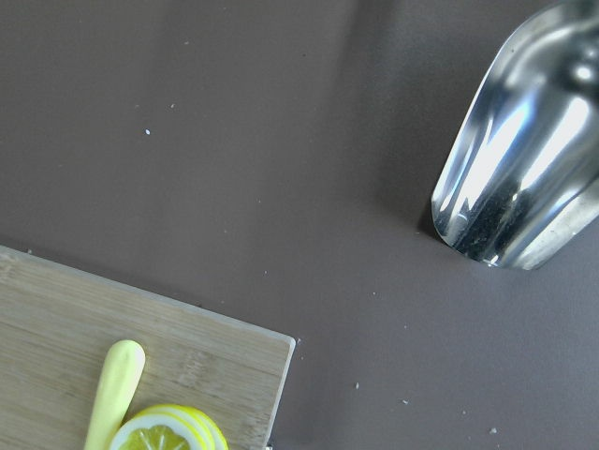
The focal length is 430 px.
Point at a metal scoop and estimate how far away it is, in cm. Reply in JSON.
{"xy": [517, 191], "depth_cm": 23.4}
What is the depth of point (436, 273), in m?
0.26
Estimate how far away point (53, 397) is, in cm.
25.9
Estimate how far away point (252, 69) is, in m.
0.28
